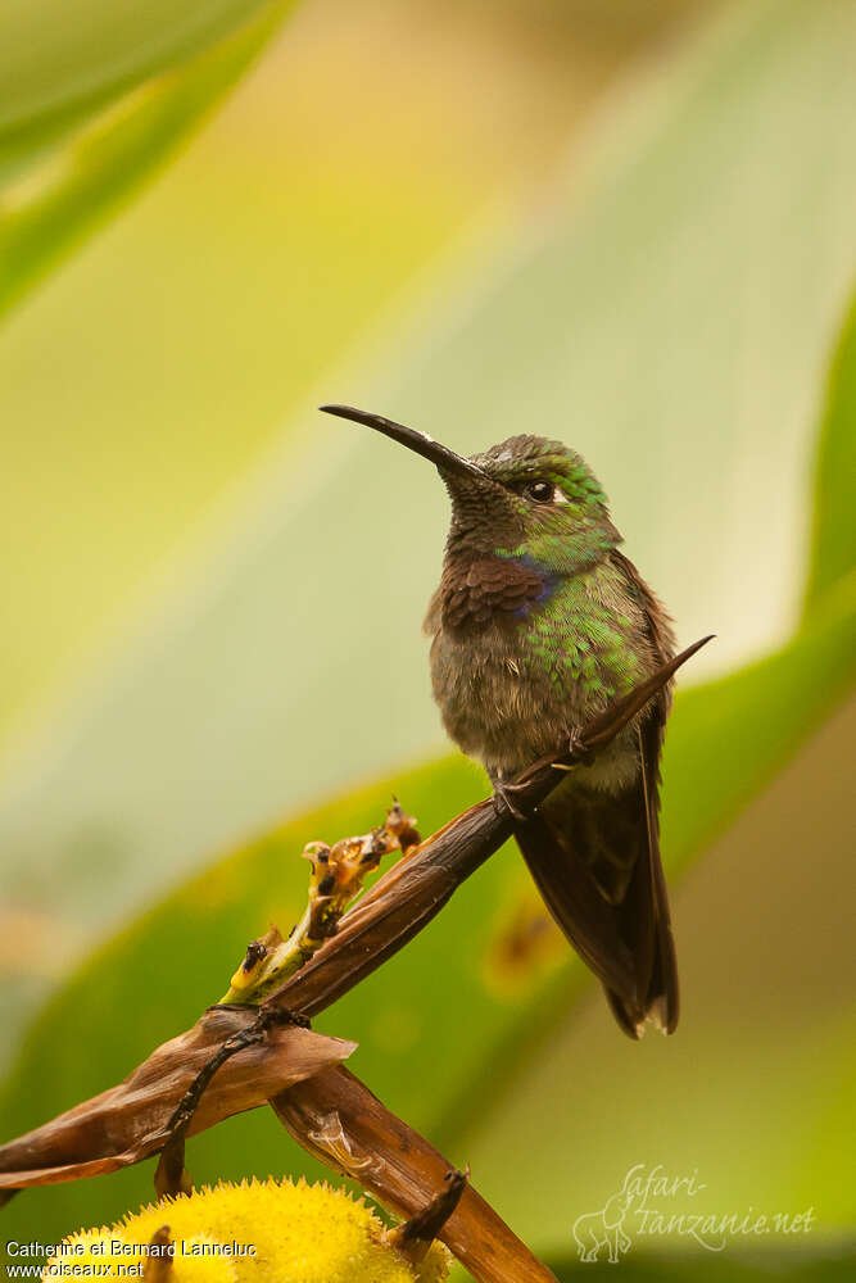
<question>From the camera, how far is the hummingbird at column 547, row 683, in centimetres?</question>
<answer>28.7 cm.</answer>
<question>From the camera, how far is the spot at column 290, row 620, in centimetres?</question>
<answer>38.3 cm.</answer>
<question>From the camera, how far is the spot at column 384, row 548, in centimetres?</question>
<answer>38.9 cm.</answer>
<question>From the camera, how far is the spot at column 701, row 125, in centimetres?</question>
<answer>39.4 cm.</answer>
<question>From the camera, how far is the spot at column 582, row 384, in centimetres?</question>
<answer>38.8 cm.</answer>
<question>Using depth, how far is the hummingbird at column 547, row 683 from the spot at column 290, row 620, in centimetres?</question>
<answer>10.7 cm.</answer>
